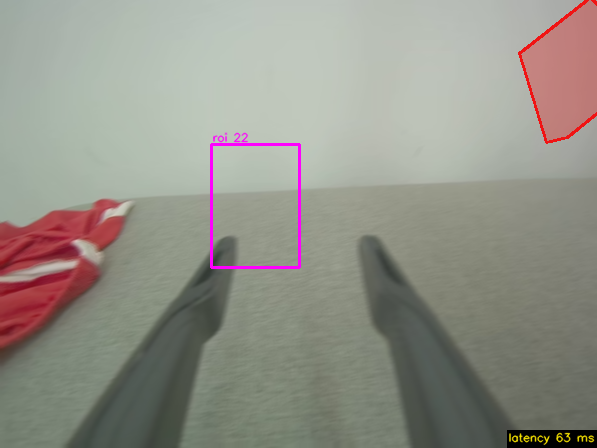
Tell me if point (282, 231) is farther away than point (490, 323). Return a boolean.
True
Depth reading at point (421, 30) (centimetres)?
47.5 cm
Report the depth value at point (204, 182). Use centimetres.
55.5 cm
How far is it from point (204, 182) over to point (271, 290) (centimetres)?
38.1 cm
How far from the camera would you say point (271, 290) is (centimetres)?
23.0 cm
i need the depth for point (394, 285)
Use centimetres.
8.4 cm
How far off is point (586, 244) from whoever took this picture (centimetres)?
27.4 cm
